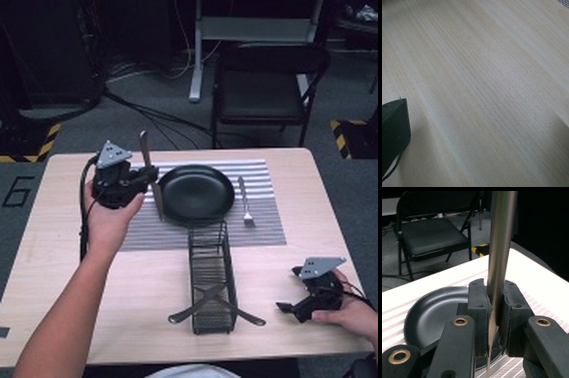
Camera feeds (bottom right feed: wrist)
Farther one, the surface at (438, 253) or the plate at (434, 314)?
surface at (438, 253)

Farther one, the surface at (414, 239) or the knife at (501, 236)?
surface at (414, 239)

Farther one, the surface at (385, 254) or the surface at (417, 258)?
surface at (385, 254)

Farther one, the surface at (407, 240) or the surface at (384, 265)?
surface at (384, 265)

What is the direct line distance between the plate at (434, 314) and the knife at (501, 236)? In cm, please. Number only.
34.6

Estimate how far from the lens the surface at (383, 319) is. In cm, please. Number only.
38.5

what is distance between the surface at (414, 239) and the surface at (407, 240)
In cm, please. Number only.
4.2

